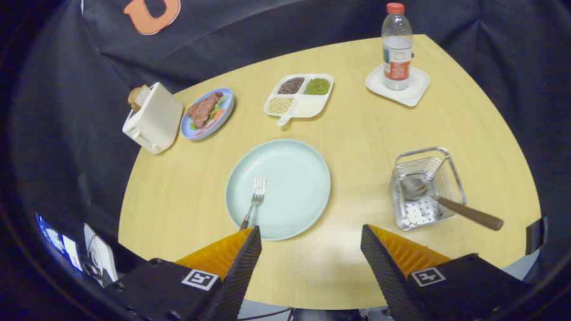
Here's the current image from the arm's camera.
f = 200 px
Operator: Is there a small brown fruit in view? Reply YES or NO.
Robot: NO
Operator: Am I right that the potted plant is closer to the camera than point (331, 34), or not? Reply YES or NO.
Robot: I don't see any potted plant in this image.
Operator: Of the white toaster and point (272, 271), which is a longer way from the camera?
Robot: the white toaster
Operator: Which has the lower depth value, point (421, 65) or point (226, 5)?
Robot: point (421, 65)
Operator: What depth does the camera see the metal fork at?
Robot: 0.38m
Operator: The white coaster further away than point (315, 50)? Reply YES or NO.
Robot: NO
